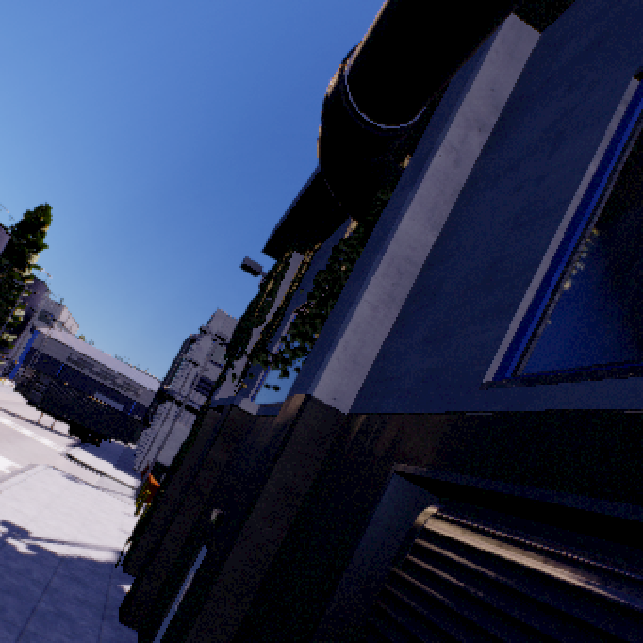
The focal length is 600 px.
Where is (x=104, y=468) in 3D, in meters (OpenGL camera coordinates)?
(-13.54, -9.21, -35.36)

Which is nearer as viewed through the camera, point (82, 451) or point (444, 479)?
point (444, 479)

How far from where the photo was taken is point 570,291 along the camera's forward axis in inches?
170

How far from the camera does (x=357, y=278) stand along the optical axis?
7453 mm

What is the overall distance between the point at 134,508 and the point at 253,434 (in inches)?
716

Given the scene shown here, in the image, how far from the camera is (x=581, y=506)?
272 cm

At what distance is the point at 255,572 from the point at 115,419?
154 feet

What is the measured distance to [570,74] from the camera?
6.34 meters

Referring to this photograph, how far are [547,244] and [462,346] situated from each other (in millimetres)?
926

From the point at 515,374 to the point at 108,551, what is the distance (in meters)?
15.2

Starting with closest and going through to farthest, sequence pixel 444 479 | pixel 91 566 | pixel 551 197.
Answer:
1. pixel 444 479
2. pixel 551 197
3. pixel 91 566

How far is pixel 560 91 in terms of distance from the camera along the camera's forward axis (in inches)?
248

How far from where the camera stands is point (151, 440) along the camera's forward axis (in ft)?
156

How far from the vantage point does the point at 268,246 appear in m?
18.0

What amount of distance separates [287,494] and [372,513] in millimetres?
2010

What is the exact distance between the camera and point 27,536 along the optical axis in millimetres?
13350

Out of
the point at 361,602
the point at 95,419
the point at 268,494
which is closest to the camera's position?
the point at 361,602

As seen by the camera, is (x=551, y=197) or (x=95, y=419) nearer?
(x=551, y=197)

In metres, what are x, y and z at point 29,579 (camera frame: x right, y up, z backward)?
(-5.75, -5.07, -10.62)

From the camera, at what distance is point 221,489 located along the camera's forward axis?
1090 centimetres

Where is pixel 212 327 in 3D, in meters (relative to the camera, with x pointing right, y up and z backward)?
(-9.32, -0.78, -50.65)

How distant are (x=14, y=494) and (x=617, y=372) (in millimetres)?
18032

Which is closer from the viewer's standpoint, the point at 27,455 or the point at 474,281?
the point at 474,281
